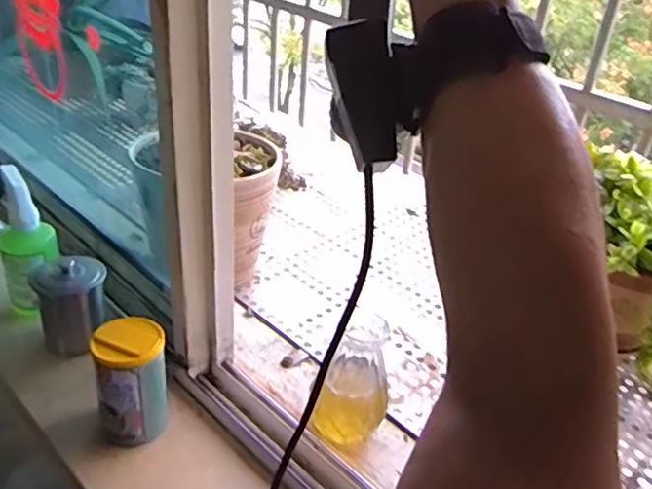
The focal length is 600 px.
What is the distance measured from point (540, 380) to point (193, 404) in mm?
524

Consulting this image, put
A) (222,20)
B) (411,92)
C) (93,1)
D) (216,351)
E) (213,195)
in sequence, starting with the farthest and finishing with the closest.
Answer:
(93,1), (216,351), (213,195), (222,20), (411,92)

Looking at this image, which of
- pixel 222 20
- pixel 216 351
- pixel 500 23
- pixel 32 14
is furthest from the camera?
pixel 32 14

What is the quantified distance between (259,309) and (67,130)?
78.7 cm

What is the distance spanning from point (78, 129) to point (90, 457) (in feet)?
3.235

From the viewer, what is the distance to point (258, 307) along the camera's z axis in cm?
91.1

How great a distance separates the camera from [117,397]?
583 millimetres

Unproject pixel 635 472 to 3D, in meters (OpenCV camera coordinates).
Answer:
(0.377, 0.278, 0.707)

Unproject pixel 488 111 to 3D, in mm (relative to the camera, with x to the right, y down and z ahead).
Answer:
(69, -56, 250)

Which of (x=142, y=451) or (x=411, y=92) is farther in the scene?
(x=142, y=451)

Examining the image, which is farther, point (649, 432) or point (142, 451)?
point (649, 432)

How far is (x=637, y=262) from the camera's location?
0.742 metres

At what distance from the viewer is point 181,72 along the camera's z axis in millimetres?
528

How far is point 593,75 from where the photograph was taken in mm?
1010

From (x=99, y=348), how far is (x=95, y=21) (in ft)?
4.161

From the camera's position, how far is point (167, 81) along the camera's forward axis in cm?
52.5

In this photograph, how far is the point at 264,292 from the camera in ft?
3.091

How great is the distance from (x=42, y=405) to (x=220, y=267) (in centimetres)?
23.4

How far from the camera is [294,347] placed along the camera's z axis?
32.94 inches

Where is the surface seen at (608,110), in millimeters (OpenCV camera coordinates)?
(487, -231, 1005)

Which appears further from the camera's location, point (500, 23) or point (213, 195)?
point (213, 195)

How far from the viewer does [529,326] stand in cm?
21.8

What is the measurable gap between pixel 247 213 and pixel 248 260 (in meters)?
0.092
